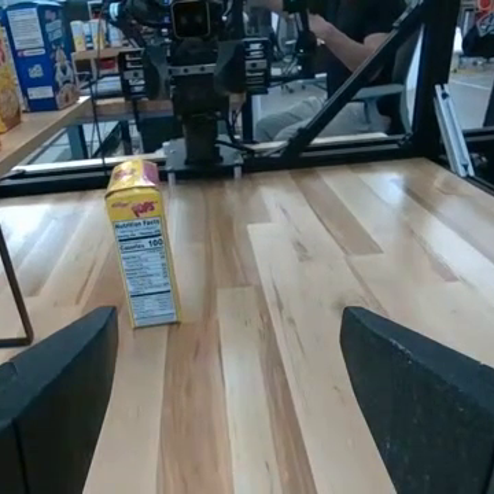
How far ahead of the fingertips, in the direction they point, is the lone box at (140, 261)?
Roughly 23.1 centimetres.
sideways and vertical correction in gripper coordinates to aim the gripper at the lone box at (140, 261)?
Left by 5.4 centimetres; down by 7.2 centimetres.
